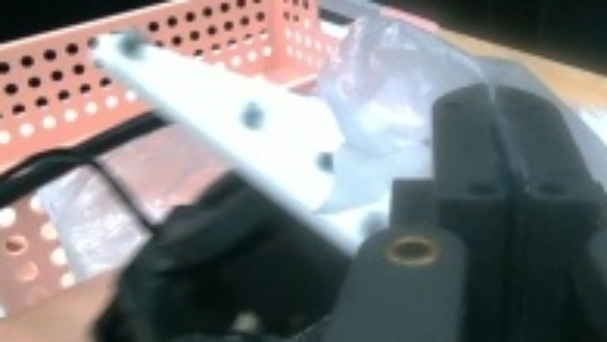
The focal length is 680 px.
Between the point at (7, 296) and the point at (225, 132), what's closest to the camera? The point at (225, 132)
Which is farther out, the point at (508, 169) or the point at (10, 17)? The point at (10, 17)
Tell me the distance from the viewpoint to the point at (574, 265). Measure in centimetres. ~7.4 centimeters
Hey, which is nearer the camera, the point at (210, 82) or the point at (94, 88)? The point at (210, 82)
Can you estimate how far the point at (225, 132) is from the point at (574, 265) (centimetres)? ~9.1 centimeters
